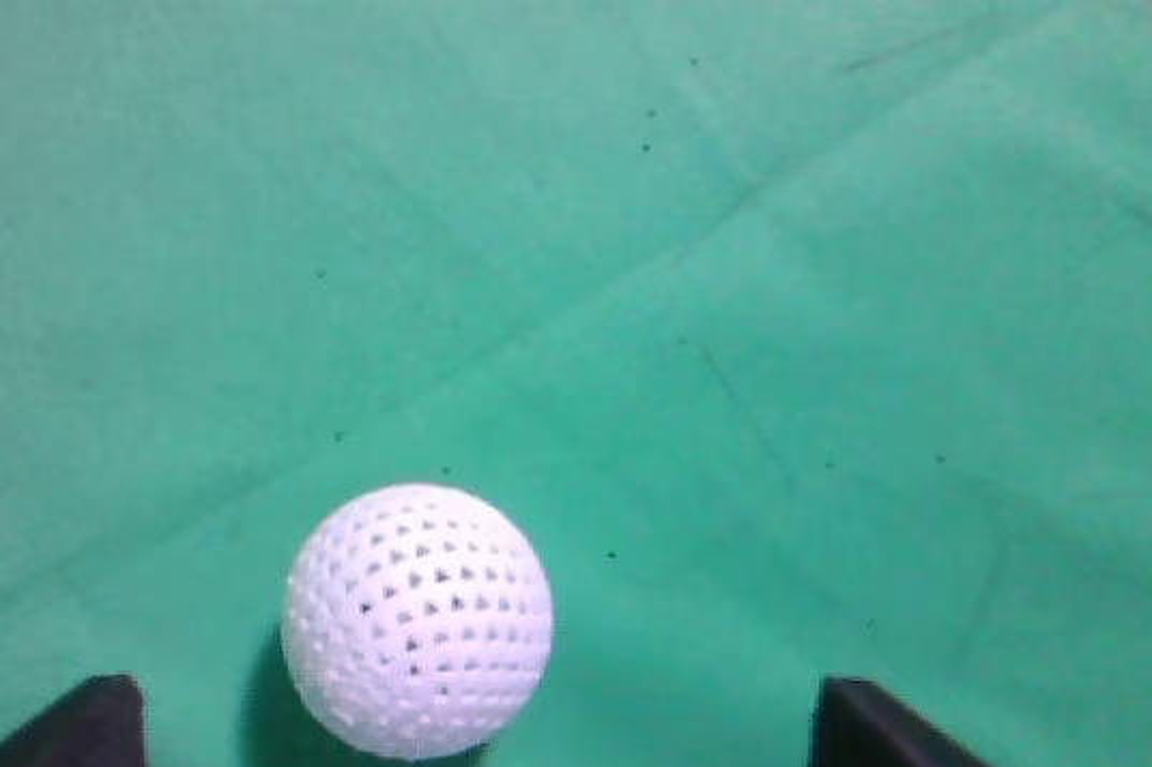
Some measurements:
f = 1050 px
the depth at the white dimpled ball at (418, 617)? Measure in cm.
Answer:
13.8
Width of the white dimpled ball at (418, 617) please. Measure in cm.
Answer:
3.8
